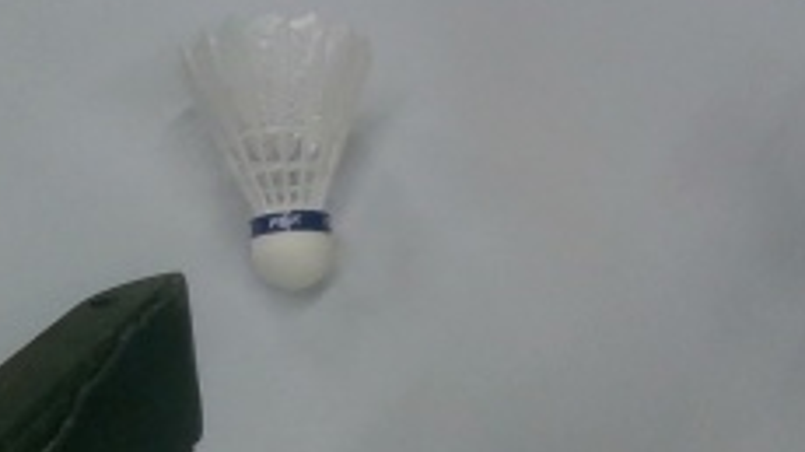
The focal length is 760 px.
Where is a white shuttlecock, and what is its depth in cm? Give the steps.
Pixel: (281, 68)
Endpoints: (278, 15), (278, 285)
Size in pixels = 285 - 15 = 270 px
Real size ~ 8.1 cm
Distance from the camera = focal length * real size / size in pixels = 760 * 8.1 / 270 = 22.8 cm
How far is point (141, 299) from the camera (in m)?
0.084
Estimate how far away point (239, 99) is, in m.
0.230
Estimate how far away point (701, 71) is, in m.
0.368
